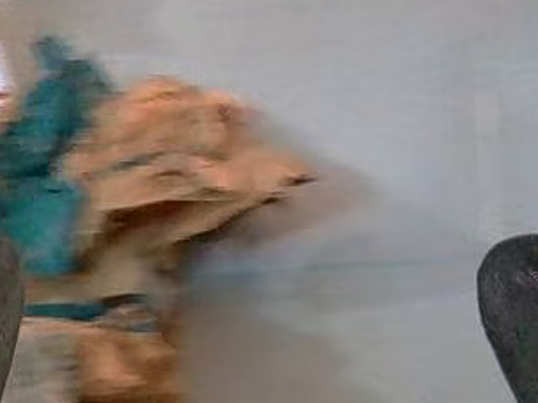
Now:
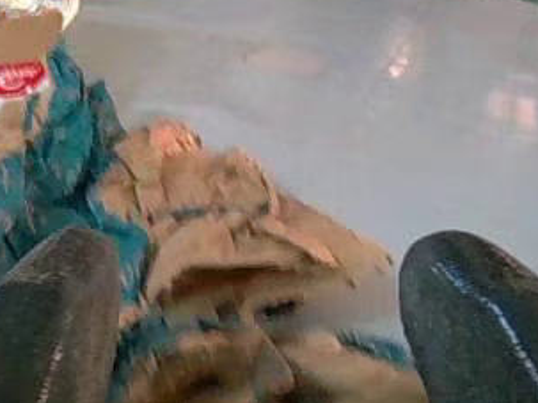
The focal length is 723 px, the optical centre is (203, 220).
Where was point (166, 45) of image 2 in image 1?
[81, 3]
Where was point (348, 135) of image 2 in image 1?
[251, 41]
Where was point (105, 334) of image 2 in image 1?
on the gripper
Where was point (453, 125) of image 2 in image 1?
out of view
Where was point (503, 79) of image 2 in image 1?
out of view
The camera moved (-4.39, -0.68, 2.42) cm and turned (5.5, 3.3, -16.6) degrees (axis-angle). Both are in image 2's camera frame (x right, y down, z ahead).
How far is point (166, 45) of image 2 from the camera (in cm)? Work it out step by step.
Match in image 1: (81, 3)
Lens distortion: small
Corrected for the turn = (81, 3) rotated by (-5.5, -3.3, 16.6) degrees = (98, 43)
Parallax in x = 98 − 166 = -68 px
Pixels from centre = 98 − 203 = -105 px
Depth = (focal length × move right − pixels from centre × move ahead) ÷ parallax = (723 × (-4.39) − (-105) × 2.42) ÷ (-68) = (-3173.97 − (-254.1)) ÷ (-68) = -2919.87 ÷ (-68) = 42.9 cm
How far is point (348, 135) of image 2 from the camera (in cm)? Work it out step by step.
Match in image 1: (251, 41)
Lens distortion: small
Corrected for the turn = (251, 41) rotated by (-5.5, -3.3, 16.6) degrees = (248, 127)
Parallax in x = 248 − 348 = -100 px
Pixels from centre = 248 − 203 = 45 px
Depth = (focal length × move right − pixels from centre × move ahead) ÷ parallax = (723 × (-4.39) − 45 × 2.42) ÷ (-100) = (-3173.97 − 108.9) ÷ (-100) = -3282.87 ÷ (-100) = 32.8 cm
